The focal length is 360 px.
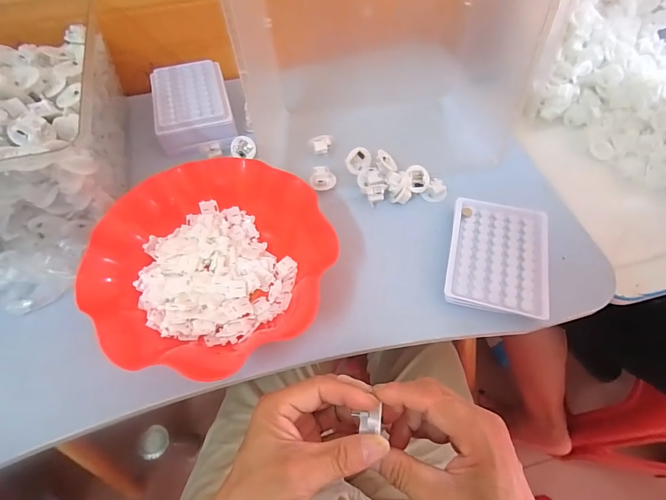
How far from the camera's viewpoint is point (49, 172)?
0.317 metres

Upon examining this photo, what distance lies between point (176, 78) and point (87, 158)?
244 mm

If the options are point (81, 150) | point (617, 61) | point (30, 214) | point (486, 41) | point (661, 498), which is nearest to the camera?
point (81, 150)

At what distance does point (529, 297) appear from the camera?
0.349 meters

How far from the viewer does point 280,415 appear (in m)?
0.251

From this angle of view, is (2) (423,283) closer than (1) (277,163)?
Yes

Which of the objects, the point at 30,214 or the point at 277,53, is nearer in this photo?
the point at 30,214

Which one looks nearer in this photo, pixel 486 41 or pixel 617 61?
pixel 486 41

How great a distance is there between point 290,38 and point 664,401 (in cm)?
81.3

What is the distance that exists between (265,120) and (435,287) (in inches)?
11.78

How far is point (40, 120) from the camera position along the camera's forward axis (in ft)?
1.040

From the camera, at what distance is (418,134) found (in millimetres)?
492

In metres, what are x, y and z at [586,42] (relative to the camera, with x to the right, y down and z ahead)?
(0.380, -0.312, 0.536)

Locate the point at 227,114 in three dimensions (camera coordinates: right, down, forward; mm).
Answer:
(-137, -176, 466)

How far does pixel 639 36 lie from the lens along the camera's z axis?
552mm

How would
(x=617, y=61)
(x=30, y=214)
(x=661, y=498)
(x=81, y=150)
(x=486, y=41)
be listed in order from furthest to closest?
(x=661, y=498) > (x=617, y=61) > (x=486, y=41) > (x=30, y=214) > (x=81, y=150)

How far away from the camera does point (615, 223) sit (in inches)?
18.95

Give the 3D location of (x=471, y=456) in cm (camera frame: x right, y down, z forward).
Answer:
(8.6, 12.8, 22.2)

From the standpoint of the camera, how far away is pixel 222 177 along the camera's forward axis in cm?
39.5

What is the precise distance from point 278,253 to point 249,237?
0.132 feet

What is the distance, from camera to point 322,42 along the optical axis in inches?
18.26

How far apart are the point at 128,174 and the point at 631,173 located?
2.211 feet

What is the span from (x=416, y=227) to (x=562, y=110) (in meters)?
0.331
